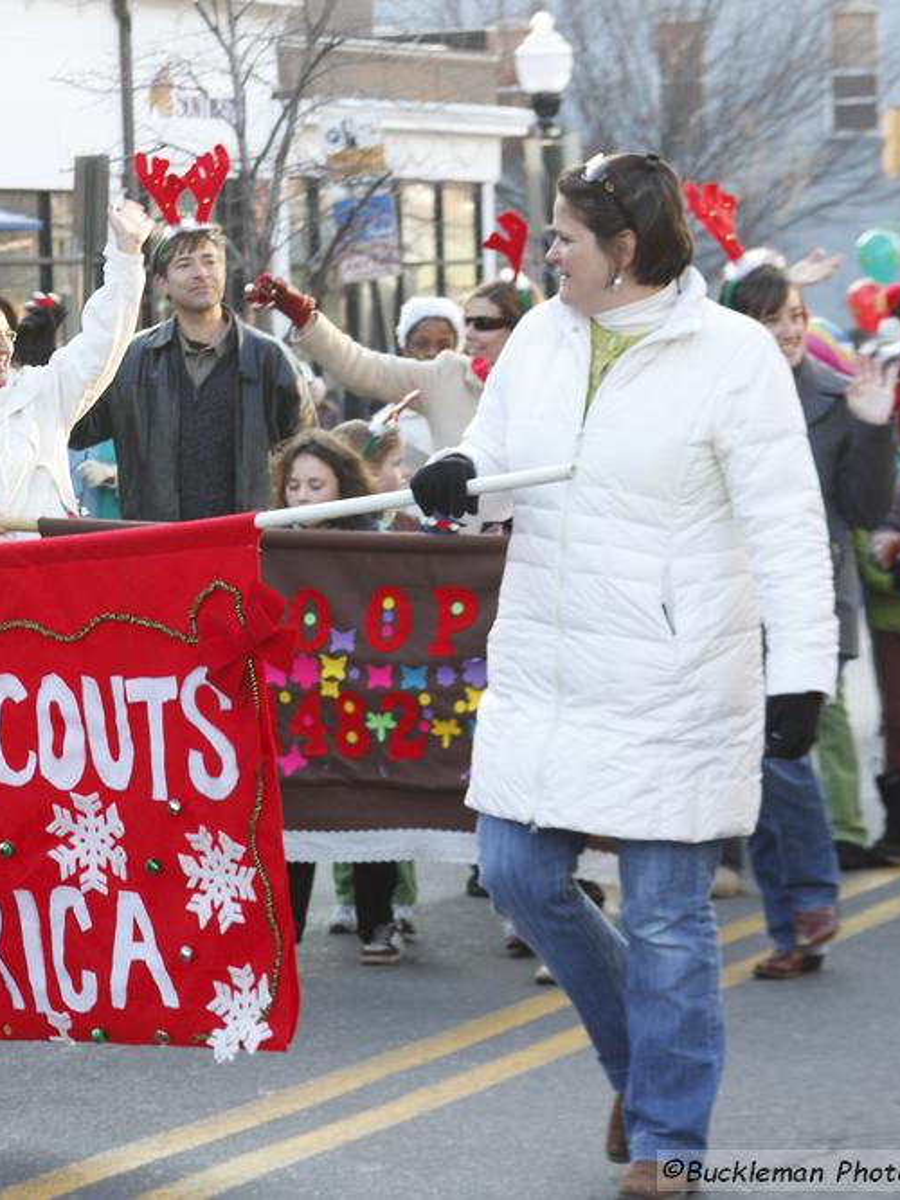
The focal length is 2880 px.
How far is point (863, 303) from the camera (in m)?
18.648
